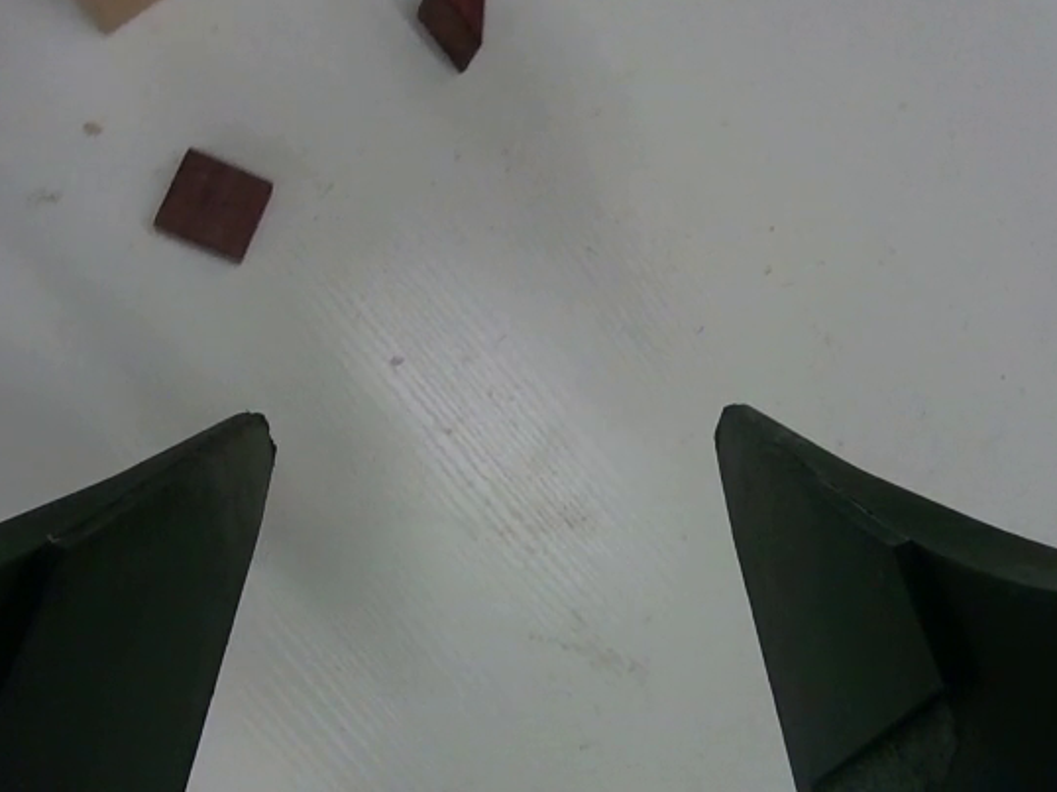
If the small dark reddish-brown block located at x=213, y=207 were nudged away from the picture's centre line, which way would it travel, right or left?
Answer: left
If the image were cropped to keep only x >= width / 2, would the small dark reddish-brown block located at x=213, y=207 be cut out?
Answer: yes
